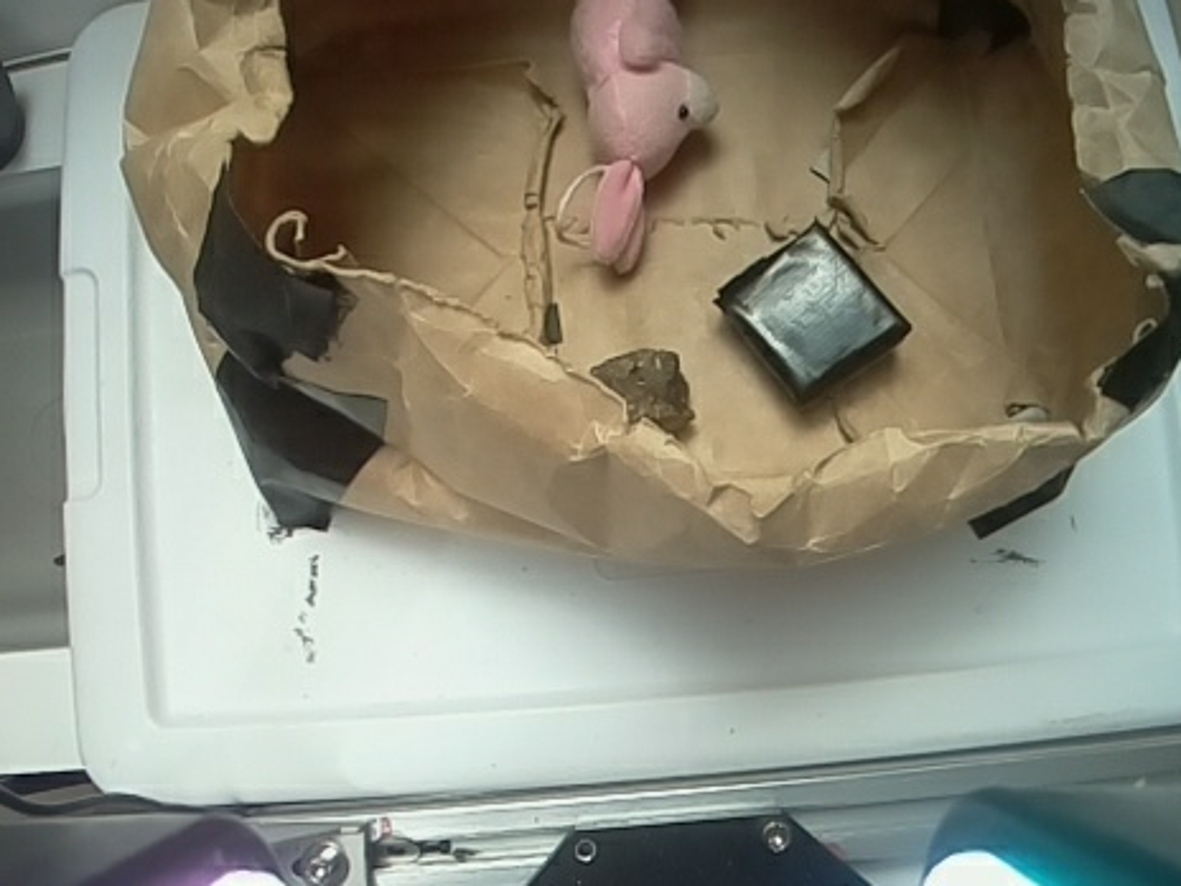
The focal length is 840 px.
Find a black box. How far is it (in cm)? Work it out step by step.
Pixel: (815, 311)
Edge pixels: (766, 257), (857, 370)
Apparent size = √((857 - 766)² + (370 - 257)²) = 145 px
Real size ≈ 4.7 cm
Distance from the camera = focal length · real size / apparent size = 840 · 4.7 / 145 = 27.2 cm
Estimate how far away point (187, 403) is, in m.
0.286
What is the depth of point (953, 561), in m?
0.279
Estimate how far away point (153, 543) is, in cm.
28.2
